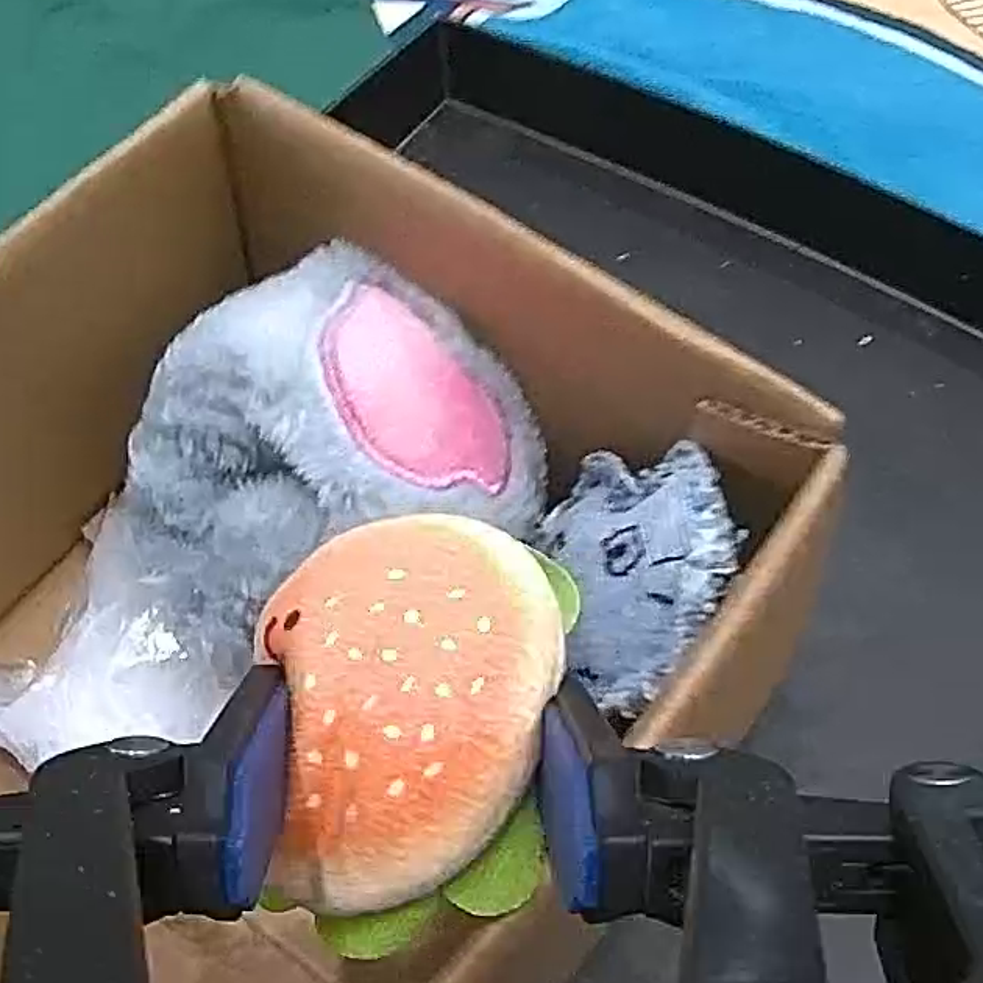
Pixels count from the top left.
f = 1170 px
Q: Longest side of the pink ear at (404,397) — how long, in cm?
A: 4.6 cm
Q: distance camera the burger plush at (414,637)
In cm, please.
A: 12.8 cm
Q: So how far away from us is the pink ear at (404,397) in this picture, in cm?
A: 21.3 cm
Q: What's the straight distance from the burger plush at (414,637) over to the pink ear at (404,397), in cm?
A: 8.9 cm
